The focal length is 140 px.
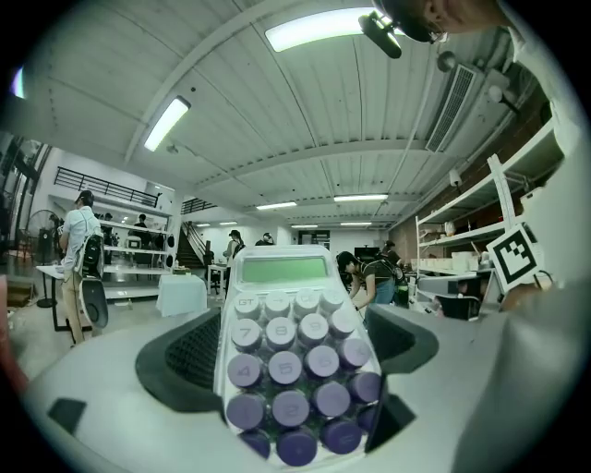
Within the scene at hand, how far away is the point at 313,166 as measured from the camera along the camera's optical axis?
257.9 centimetres

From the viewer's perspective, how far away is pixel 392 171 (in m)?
2.31

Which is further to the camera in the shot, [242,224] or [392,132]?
[242,224]

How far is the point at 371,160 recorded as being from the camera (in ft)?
7.05

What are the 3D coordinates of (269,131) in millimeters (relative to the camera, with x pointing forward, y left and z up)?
(1752, 368, 1586)

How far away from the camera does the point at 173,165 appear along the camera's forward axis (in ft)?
7.74

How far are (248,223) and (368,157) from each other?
4.29 m

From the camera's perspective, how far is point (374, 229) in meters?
4.73

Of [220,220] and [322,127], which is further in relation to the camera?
[220,220]

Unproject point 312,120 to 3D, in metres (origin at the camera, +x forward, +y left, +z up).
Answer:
(1.528, -0.247, 1.580)

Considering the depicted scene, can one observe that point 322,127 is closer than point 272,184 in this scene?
Yes

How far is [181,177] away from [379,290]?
4.75m

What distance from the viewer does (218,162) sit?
2458 millimetres

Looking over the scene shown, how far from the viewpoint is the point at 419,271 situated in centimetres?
213.4

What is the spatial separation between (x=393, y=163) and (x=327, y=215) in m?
2.99

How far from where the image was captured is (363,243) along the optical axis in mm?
4804

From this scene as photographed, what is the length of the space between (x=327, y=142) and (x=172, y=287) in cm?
317.8

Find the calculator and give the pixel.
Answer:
[293,359]
